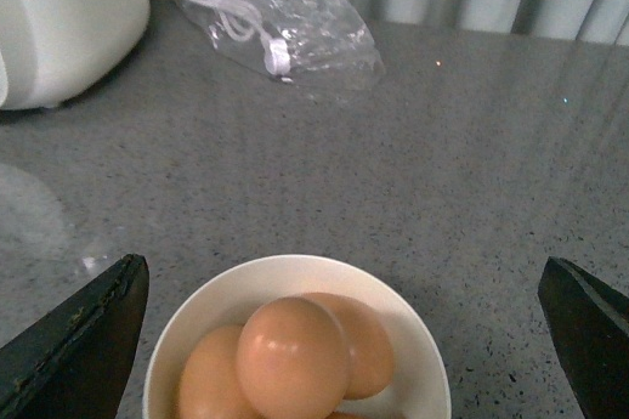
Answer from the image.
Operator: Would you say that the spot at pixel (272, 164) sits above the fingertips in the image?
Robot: Yes.
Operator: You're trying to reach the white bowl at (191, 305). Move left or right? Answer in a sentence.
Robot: The white bowl at (191, 305) is positioned to the gripper's left.
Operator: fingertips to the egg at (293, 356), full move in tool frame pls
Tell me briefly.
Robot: It's 0.009 meters left, 0.066 meters down and 0.030 meters forward.
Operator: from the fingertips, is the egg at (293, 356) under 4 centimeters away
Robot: No.
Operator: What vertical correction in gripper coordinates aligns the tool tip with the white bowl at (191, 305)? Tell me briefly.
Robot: You'd move 0.087 meters down.
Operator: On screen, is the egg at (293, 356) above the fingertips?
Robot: No.
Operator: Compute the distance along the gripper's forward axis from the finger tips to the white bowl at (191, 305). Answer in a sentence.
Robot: The fingertips would draw even with the white bowl at (191, 305) after a forward move of 0.073 meters.
